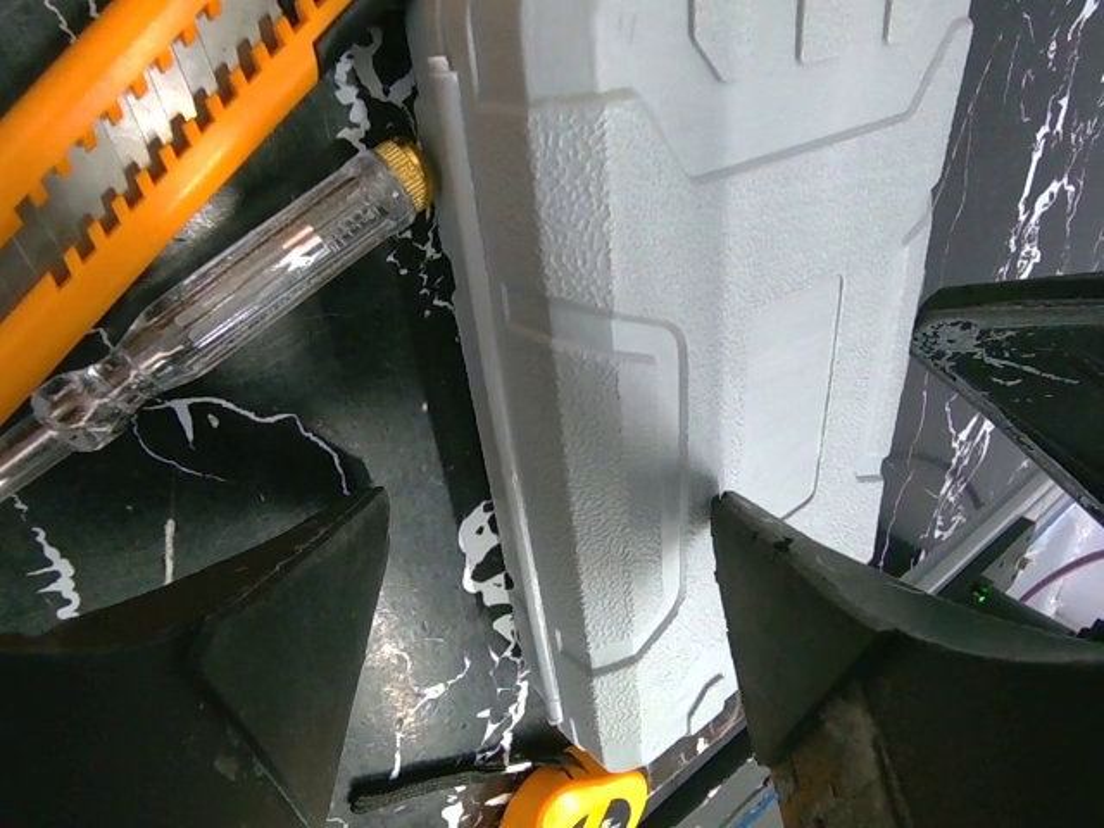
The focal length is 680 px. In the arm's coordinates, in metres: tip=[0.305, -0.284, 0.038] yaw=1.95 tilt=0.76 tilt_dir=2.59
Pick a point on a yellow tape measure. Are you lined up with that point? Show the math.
Yellow tape measure: at (570, 794)
Where the gripper would land if lowered vertically: (546, 507)
Gap right in the image: about 0.021 m
Gap up in the image: about -0.129 m
Image right, in the arm's axes = (cos(yaw), sin(yaw)) = (cos(1.95), sin(1.95)) = (-0.370, 0.929)
Image up, in the arm's axes = (-sin(yaw), cos(yaw)) = (-0.929, -0.370)
Move = gap right * image right + gap up * image up = 0.021 * (-0.370, 0.929) + (-0.129) * (-0.929, -0.370) = (0.112, 0.067) m
Goal = tip + move = (0.305, -0.284) + (0.112, 0.067) = (0.417, -0.217) m
Length of the move = sqrt(0.112^2 + 0.067^2) = 0.131 m
Lined up (within 0.02 m)? 0.131 >= 0.02, so no
